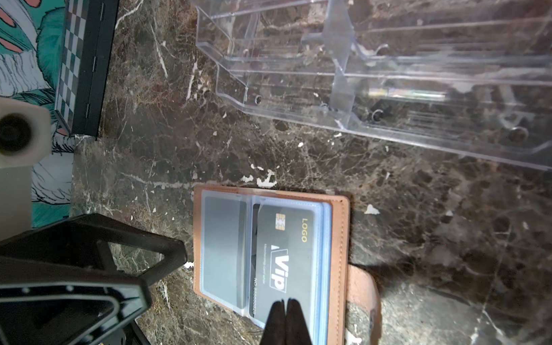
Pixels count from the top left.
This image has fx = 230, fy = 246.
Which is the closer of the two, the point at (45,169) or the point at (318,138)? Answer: the point at (318,138)
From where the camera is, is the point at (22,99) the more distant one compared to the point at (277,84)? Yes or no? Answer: yes
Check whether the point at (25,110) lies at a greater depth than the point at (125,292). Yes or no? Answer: yes
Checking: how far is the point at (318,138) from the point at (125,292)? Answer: 13.9 centimetres
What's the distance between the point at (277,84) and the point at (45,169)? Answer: 62.9 centimetres
